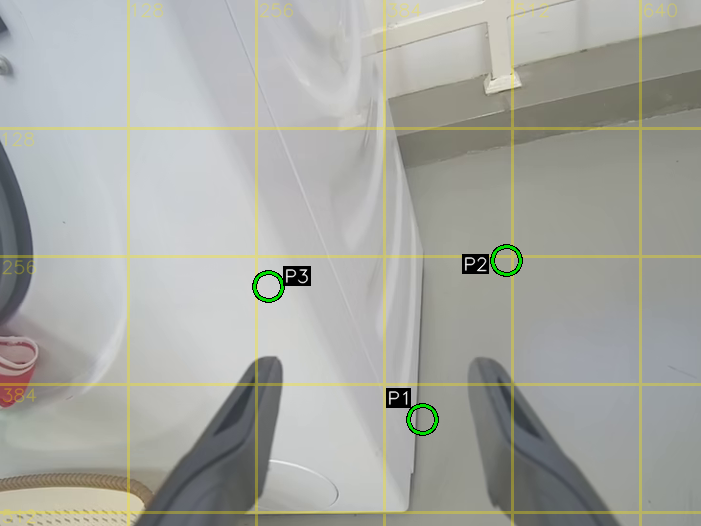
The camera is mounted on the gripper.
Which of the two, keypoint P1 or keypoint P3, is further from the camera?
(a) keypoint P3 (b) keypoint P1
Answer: (b)
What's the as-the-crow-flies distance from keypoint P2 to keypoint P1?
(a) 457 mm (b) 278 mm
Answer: (b)
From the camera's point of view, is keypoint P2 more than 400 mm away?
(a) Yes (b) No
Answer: (a)
